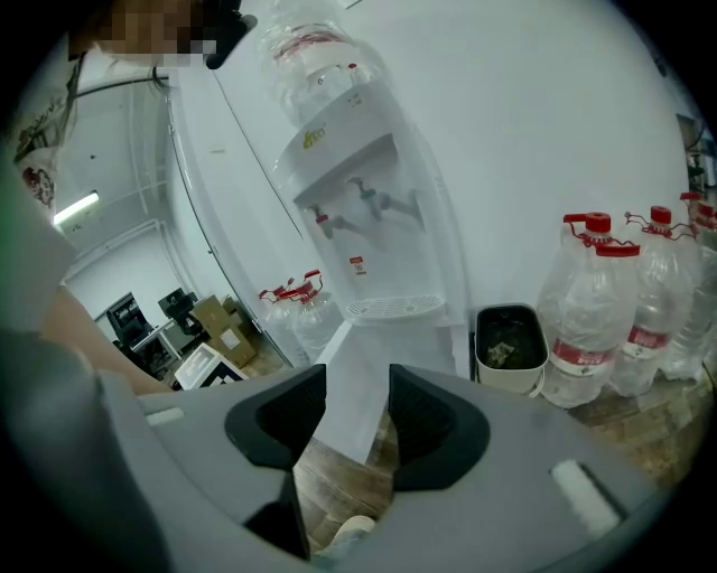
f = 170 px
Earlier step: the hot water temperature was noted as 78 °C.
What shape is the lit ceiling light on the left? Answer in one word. Rectangular
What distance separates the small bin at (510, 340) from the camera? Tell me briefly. 0.403 meters from the camera.
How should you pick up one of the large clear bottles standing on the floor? Grip it by the red handle.
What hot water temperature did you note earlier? The hot water temperature noted earlier was 78 °C.
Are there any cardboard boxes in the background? Yes, on the left.
